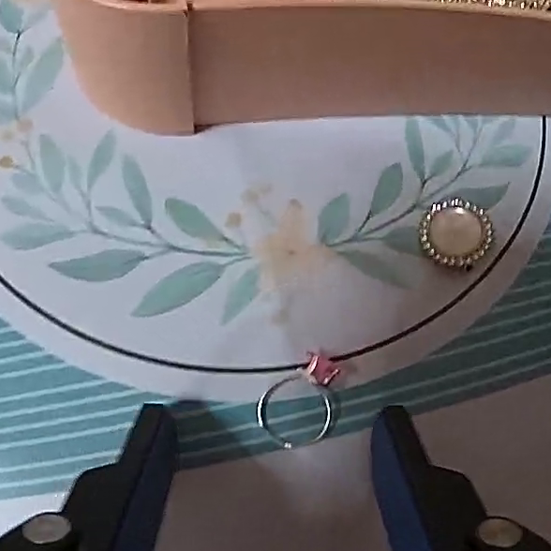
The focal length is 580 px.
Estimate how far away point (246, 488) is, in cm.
12.5
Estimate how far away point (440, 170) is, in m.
0.152
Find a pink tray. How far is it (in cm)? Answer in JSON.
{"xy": [363, 83], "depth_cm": 13.9}
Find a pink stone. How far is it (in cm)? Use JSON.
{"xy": [294, 409], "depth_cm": 13.1}
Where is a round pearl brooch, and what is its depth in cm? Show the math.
Position in the image: (456, 233)
Edges: (421, 217), (488, 251)
Span in the image = sqrt((488 - 421)^2 + (251 - 217)^2) = 75 px
Actual span ≈ 2.0 cm
Depth = focal length * actual span / span in the image = 580 * 2.0 / 75 = 15.5 cm
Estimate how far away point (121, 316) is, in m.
0.135
